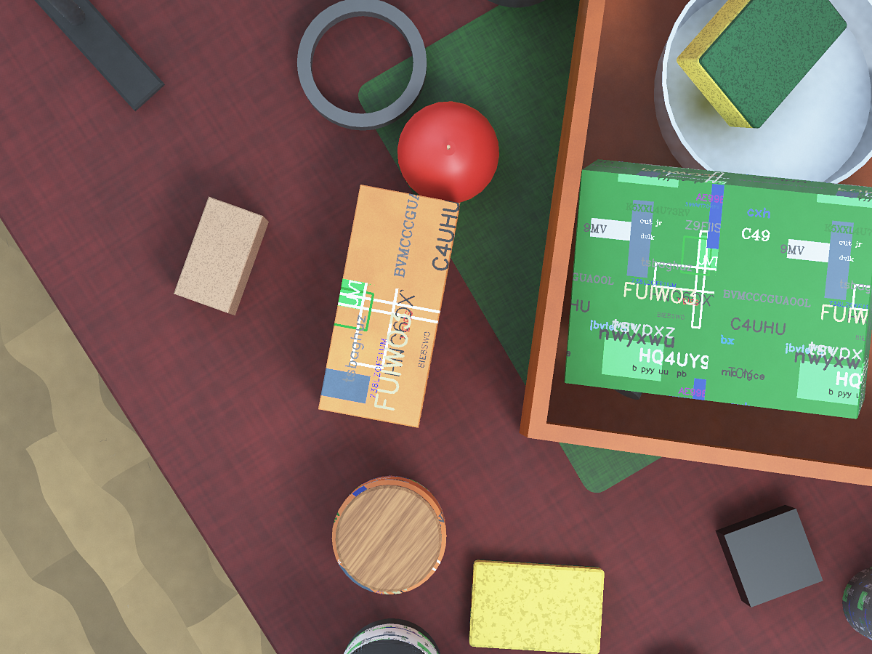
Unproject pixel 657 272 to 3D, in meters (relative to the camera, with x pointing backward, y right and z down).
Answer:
(-1.654, 0.151, -0.037)

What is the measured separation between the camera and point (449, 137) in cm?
174.9

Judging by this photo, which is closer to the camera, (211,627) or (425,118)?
(425,118)

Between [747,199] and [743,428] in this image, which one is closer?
[747,199]

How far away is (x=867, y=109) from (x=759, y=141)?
0.084 meters

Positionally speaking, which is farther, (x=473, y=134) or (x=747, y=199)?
(x=473, y=134)

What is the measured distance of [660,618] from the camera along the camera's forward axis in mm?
1810

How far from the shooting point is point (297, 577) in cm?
181.1

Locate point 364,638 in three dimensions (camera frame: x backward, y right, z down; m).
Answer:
(-1.707, -0.050, 0.219)

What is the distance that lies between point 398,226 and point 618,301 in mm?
171

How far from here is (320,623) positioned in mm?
1810

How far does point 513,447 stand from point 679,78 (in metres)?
0.302

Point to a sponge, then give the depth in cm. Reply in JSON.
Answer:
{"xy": [536, 607], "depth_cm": 178.1}

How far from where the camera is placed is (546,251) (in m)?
1.770

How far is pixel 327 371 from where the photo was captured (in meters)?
1.722

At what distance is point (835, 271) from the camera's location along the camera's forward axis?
1.624 meters

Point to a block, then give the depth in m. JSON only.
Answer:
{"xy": [769, 555], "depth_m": 1.755}

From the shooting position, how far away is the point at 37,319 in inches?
97.32

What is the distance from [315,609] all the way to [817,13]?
0.569 meters
